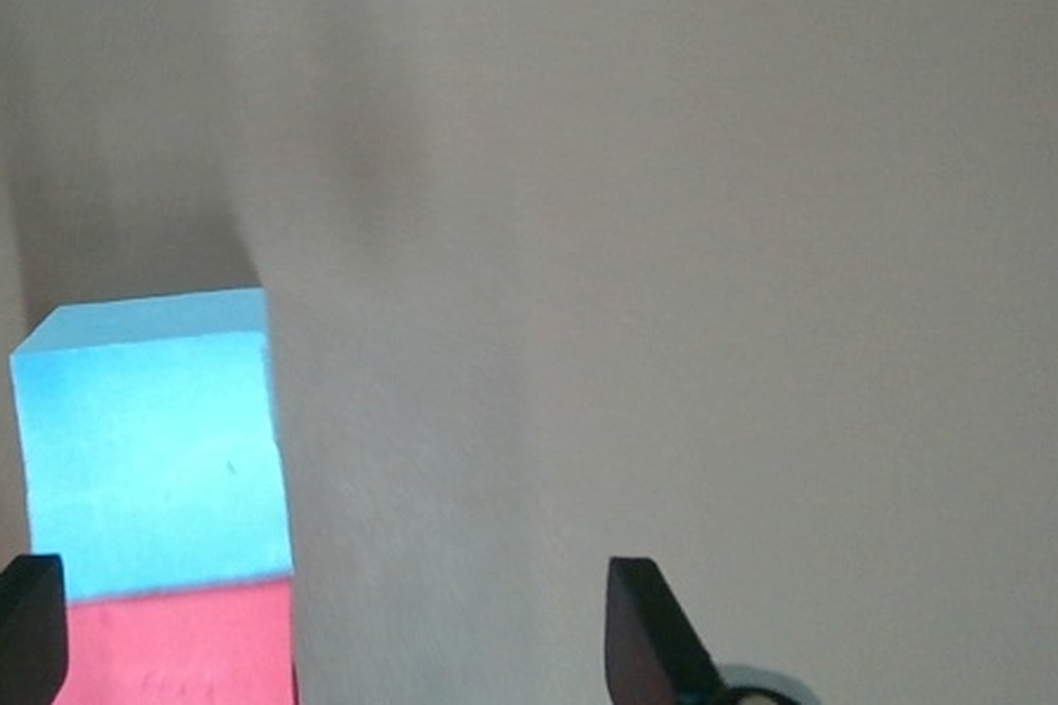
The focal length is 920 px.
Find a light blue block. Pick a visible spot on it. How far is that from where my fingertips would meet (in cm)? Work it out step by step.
Where the fingertips would meet: pixel (336, 609), depth ≈ 16.4 cm
Light blue block: pixel (157, 494), depth ≈ 20.8 cm
Forward = object depth - fingertip depth = 20.8 - 16.4 = 4.4 cm
Right of the fingertips ≈ -4.3 cm
Down from the fingertips ≈ -0.9 cm
Straight-line distance = √(forward² + right² + down²) = √(4.4² + (-4.3)² + (-0.9)²) = 6.2 cm
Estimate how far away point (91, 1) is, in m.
0.26
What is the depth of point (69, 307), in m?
0.26
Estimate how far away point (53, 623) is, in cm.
14.5
